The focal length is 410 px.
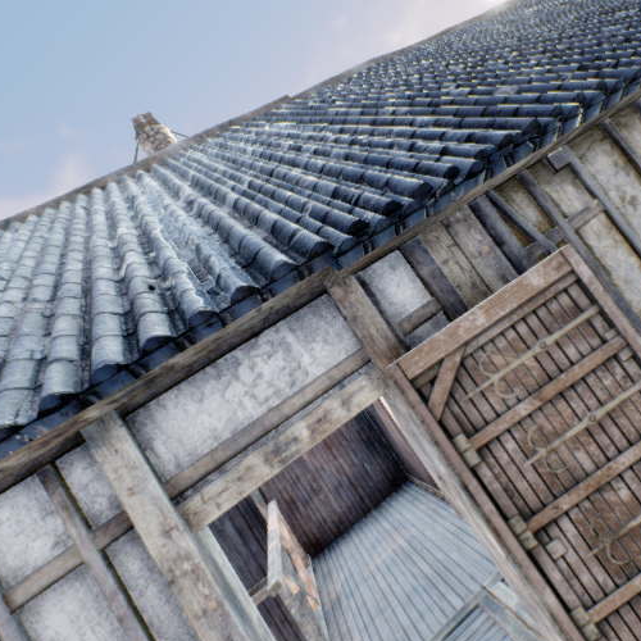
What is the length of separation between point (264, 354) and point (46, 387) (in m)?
0.98

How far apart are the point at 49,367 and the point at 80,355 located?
13cm

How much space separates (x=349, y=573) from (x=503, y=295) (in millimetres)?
5094

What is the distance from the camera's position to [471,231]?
99.4 inches

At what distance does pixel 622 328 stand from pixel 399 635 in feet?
11.9

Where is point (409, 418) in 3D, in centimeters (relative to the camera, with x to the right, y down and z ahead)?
(51, 54, 230)

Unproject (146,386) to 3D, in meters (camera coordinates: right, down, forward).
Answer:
(-0.78, 0.29, 1.95)

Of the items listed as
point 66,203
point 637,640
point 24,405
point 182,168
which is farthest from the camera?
point 66,203

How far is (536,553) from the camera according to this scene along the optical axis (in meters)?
2.07

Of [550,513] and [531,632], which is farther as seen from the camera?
[531,632]

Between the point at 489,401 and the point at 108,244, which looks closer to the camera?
the point at 489,401

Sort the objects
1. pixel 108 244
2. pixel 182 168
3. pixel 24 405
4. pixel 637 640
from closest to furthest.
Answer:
1. pixel 24 405
2. pixel 637 640
3. pixel 108 244
4. pixel 182 168

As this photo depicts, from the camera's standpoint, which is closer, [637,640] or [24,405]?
[24,405]

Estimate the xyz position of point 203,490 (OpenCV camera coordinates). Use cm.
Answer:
(-56, 81, 209)

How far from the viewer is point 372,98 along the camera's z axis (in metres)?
3.90

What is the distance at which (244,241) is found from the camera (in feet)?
6.69

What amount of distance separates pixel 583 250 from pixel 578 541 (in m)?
1.73

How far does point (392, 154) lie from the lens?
7.79 feet

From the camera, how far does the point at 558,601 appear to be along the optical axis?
2.05 meters

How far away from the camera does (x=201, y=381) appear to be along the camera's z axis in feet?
7.25

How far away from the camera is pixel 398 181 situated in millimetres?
1938

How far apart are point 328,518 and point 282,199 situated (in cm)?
625

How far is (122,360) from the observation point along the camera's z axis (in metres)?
1.59
